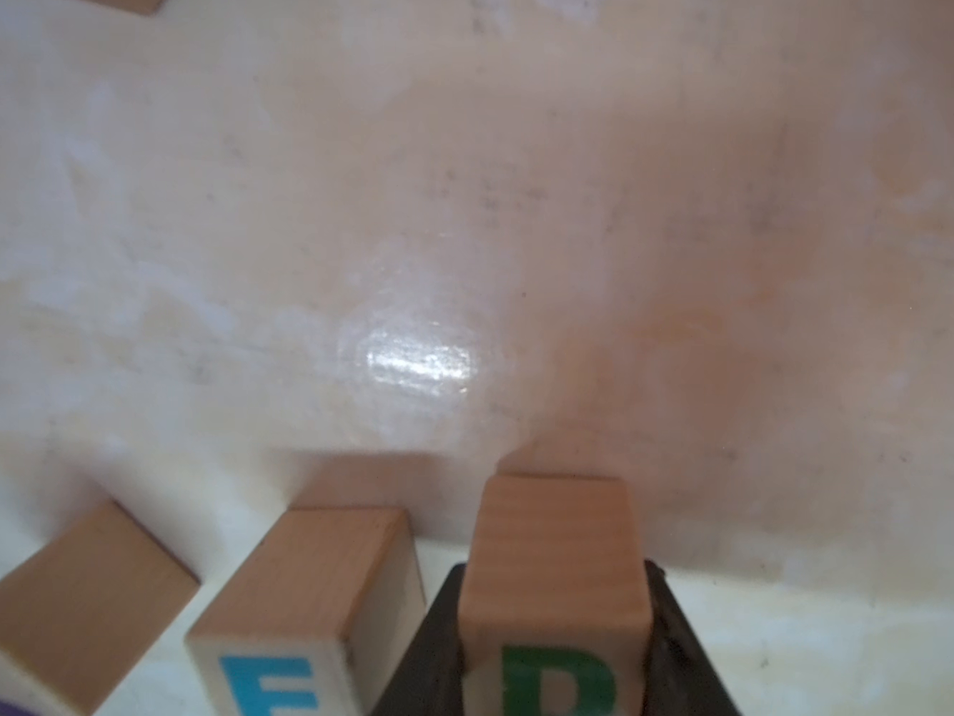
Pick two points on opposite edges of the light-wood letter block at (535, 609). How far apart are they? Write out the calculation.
Physical span: about 2.9 cm
Edges: (459, 607), (652, 613)
Span in the image = sqrt((652 - 459)^2 + (613 - 607)^2) = 193 px
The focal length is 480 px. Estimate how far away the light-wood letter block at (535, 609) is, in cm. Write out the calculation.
Distance from the camera = focal length * physical span / span in the image = 480 * 2.9 / 193 = 7.2 cm
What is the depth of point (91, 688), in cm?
9.2
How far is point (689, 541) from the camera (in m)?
0.10
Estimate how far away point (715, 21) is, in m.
0.07
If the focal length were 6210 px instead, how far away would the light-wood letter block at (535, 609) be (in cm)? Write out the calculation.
Distance from the camera = focal length * physical span / span in the image = 6210 * 2.9 / 193 = 93.3 cm
